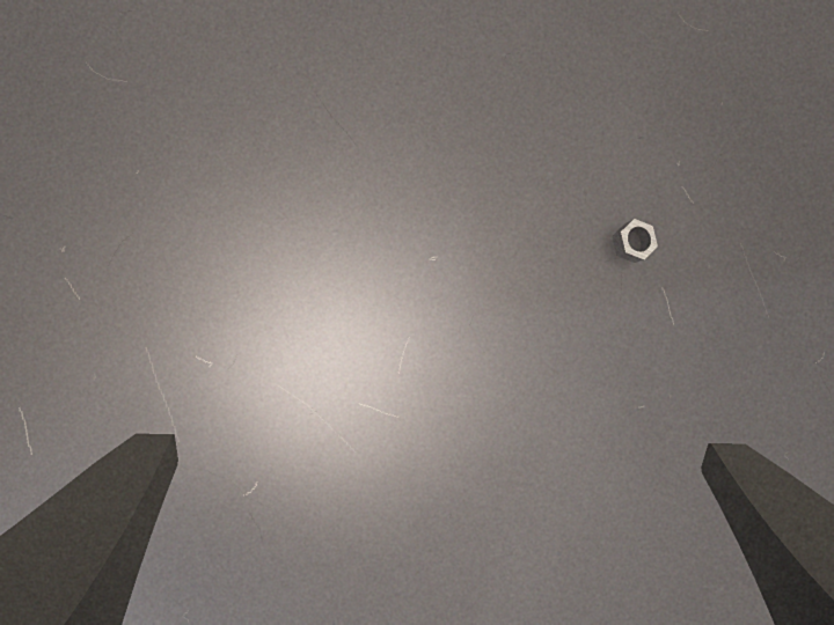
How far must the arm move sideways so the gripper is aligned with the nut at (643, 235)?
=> 5.9 centimetres to the right
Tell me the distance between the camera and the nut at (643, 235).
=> 19.0 centimetres
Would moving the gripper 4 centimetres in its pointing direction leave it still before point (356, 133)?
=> Yes
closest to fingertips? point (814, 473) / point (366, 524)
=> Point (366, 524)
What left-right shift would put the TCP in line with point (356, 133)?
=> 1.7 centimetres to the left
